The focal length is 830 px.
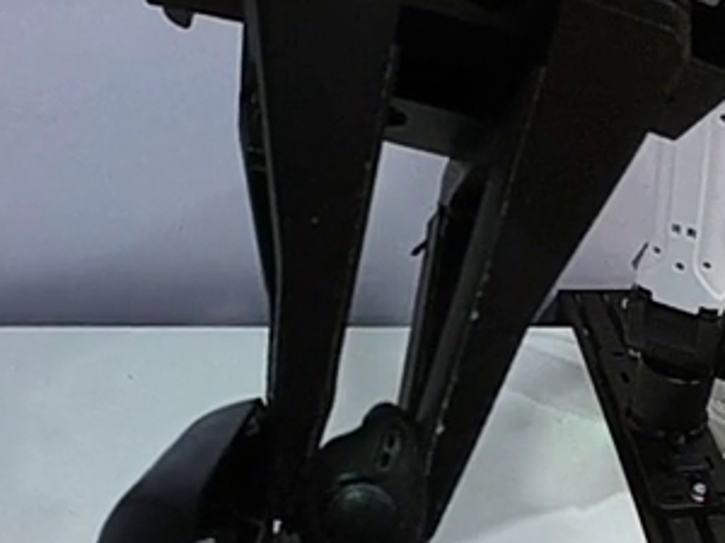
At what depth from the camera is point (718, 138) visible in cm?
44.6

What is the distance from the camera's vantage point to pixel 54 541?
1.734 ft

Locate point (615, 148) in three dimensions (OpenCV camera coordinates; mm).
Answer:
(33, -16, 103)

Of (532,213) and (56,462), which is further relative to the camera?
(56,462)

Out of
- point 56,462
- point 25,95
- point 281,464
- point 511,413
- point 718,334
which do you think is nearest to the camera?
point 281,464

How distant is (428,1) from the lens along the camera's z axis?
11.2 centimetres

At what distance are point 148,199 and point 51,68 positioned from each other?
156 mm

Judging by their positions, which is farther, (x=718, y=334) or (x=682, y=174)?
(x=718, y=334)

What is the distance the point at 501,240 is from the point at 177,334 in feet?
2.261

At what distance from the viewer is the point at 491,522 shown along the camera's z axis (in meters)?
0.551

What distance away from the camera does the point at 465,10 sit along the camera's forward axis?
4.44 inches

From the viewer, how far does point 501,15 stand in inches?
4.41

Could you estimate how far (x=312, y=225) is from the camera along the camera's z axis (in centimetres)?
10.1

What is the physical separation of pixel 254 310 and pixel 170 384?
6.28 inches

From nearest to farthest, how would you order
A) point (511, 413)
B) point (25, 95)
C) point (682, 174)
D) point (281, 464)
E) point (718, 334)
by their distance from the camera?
point (281, 464), point (682, 174), point (718, 334), point (511, 413), point (25, 95)

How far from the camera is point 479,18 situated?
0.372 ft

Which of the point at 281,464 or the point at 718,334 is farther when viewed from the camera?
the point at 718,334

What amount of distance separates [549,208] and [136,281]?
2.472 ft

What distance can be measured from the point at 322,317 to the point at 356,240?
0.010 meters

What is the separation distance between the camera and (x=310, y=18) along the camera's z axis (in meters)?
0.099

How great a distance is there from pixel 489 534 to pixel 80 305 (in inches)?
19.58

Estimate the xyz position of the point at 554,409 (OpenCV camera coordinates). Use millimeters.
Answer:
(157, 111, 658)

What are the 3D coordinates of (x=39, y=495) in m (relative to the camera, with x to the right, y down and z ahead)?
(-0.239, 0.167, 0.569)
